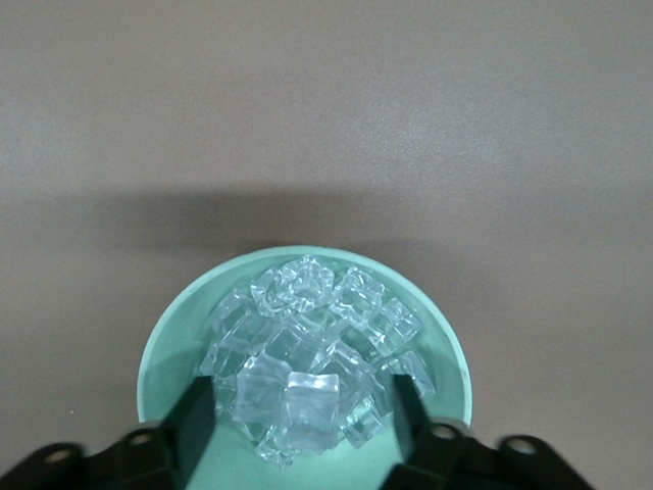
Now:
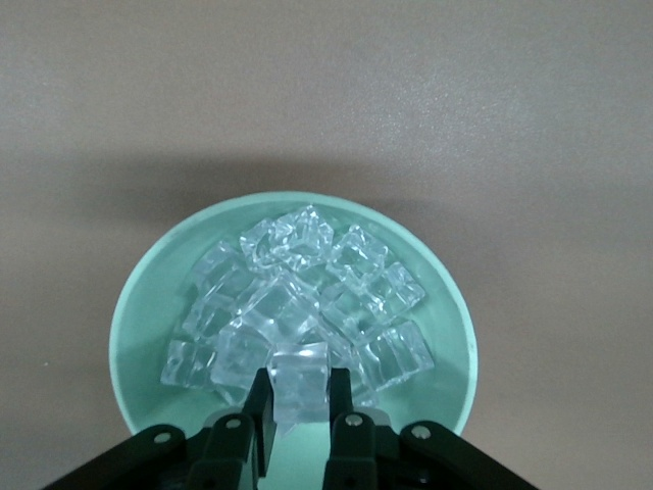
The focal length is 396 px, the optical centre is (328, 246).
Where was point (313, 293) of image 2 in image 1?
[319, 330]
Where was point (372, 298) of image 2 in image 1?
[374, 332]
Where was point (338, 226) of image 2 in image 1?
[338, 268]
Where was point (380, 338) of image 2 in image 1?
[384, 368]
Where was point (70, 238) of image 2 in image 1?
[93, 292]
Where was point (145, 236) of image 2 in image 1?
[161, 286]
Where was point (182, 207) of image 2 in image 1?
[194, 258]
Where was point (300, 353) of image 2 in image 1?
[312, 385]
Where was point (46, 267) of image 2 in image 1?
[70, 321]
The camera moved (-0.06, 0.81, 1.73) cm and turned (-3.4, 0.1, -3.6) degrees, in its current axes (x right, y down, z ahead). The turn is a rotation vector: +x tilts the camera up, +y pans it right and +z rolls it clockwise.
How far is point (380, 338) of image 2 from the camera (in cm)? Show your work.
In image 1: (384, 368)
Lens distortion: small
Without the rotation = (384, 368) rotated by (3.4, -0.1, 3.6) degrees = (375, 346)
Parallax in y = 346 - 338 = 8 px, too small to triangulate
Estimated depth ≈ 16.7 cm
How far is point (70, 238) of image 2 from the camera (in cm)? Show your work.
In image 1: (93, 292)
Lens distortion: small
Without the rotation = (93, 292) rotated by (3.4, -0.1, 3.6) degrees = (91, 254)
Parallax in x = 91 - 70 = 21 px
Pixels from centre = 91 - 328 = -237 px
Depth = (focal length × move right - pixels from centre × move ahead) / parallax = (396 × (-0.06) - (-237) × 1.73) / 21 = (-23.76 - (-410.01)) / 21 = 386.25 / 21 = 18.4 cm
